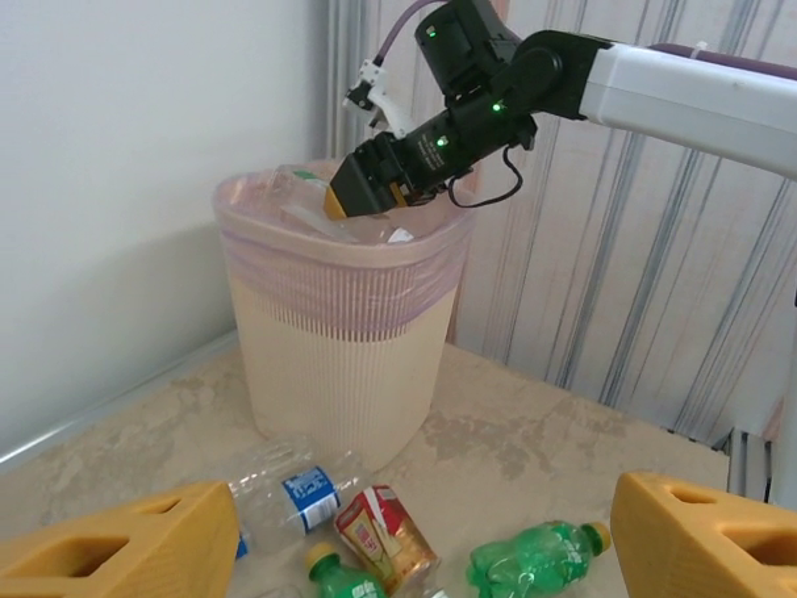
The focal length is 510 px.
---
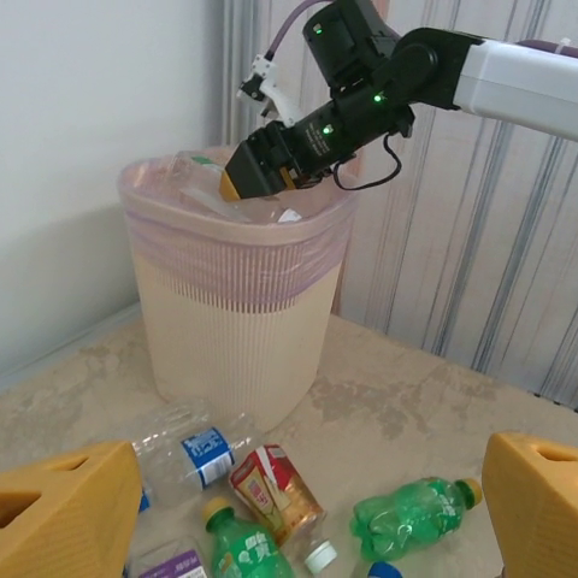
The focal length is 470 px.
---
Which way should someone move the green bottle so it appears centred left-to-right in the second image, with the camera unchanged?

left

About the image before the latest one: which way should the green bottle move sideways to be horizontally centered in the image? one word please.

left

